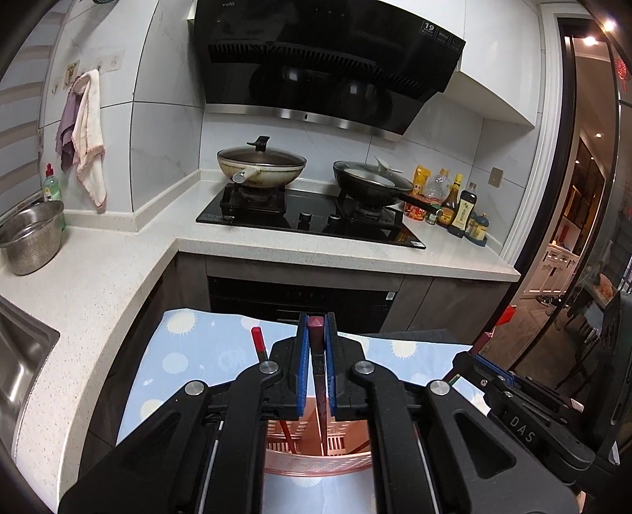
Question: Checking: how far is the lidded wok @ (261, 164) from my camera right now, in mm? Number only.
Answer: 689

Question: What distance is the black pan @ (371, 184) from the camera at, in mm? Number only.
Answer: 781

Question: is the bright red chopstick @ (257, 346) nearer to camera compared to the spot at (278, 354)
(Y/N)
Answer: N

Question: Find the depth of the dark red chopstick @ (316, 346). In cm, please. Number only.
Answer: 11.4

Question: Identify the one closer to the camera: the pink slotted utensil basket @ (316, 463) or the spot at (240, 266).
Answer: pink slotted utensil basket @ (316, 463)

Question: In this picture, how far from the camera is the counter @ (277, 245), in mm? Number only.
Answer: 628

